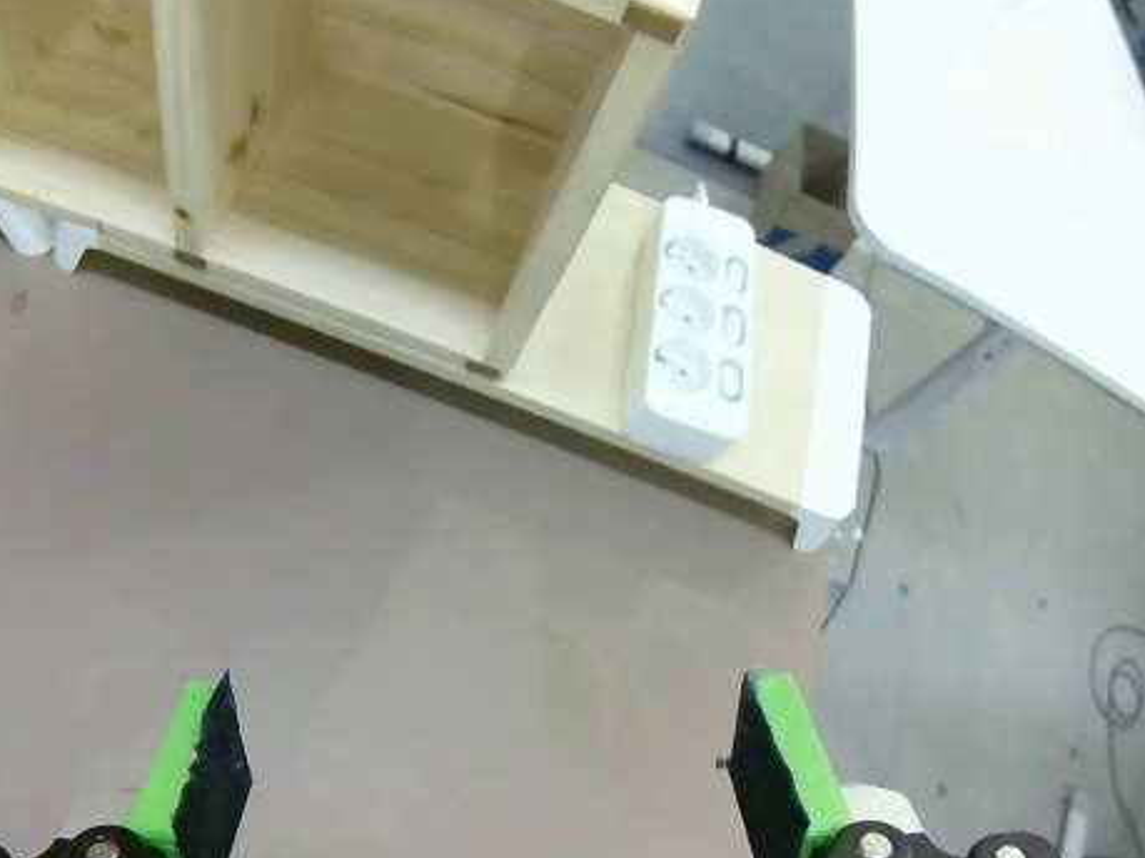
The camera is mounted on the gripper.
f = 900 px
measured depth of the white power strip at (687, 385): 523 millimeters
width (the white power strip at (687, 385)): 76 millimeters
